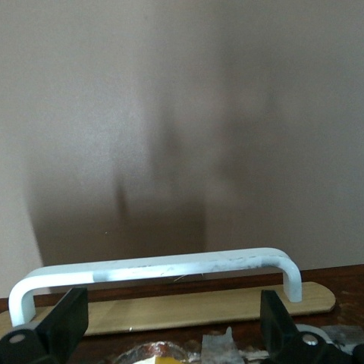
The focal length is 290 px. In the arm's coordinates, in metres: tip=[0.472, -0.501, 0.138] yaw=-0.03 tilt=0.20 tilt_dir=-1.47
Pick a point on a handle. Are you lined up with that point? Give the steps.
Handle: at (153, 269)
Going straight down, the gripper lands at: (179, 205)
Offset right in the picture: about -0.011 m
Offset up in the picture: about 0.015 m, after correcting for the viewing angle (in raw pixels, the point is below the landing spot)
Picture right, in the arm's axes = (cos(yaw), sin(yaw)) = (cos(-0.03), sin(-0.03)) = (1.000, -0.030)
Picture up, in the arm's axes = (-sin(yaw), cos(yaw)) = (0.030, 1.000)
Move = offset right * picture right + offset up * picture up = -0.011 * (1.000, -0.030) + 0.015 * (0.030, 1.000) = (-0.011, 0.015) m
Goal = tip + move = (0.472, -0.501) + (-0.011, 0.015) = (0.461, -0.486) m
Distance to move = sqrt((-0.011)^2 + 0.015^2) = 0.019 m
Lined up (within 0.02 m)? 0.019 < 0.02, so yes
